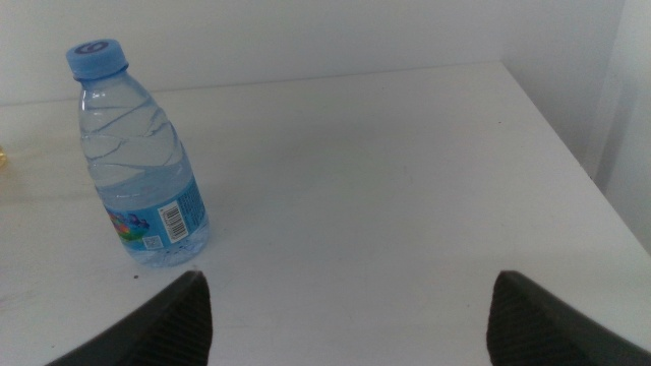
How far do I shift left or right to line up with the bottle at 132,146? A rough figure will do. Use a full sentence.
Measured left/right from the fingertips, the bottle at 132,146 sits 132 mm left.
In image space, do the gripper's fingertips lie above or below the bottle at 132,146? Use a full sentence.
The gripper's fingertips appear below the bottle at 132,146 in the 2D image.
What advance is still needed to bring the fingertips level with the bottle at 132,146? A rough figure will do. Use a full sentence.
Measured along the approach axis, the fingertips are short of the bottle at 132,146 by 186 mm.
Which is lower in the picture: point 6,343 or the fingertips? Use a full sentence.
Point 6,343 is lower in the picture.
